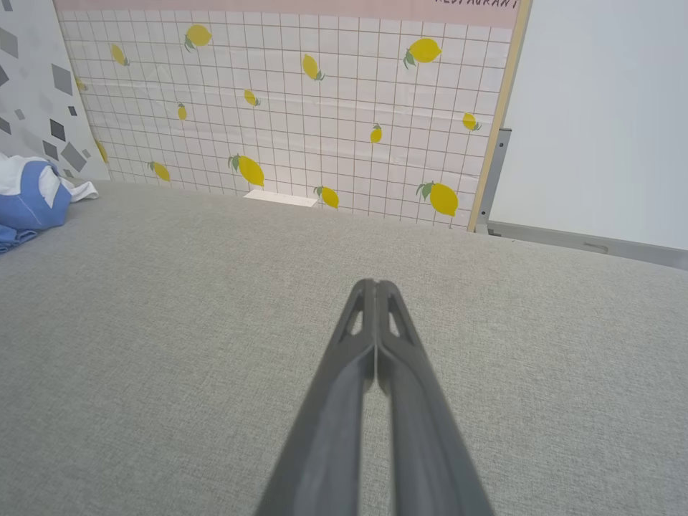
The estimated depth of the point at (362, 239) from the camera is 455 millimeters.
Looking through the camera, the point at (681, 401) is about 263 millimeters away.
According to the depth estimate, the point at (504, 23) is 726 millimeters from the camera.
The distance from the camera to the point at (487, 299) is 355 millimeters.
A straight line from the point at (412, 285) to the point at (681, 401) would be 243 millimeters long.
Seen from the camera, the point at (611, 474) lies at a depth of 219 millimeters.
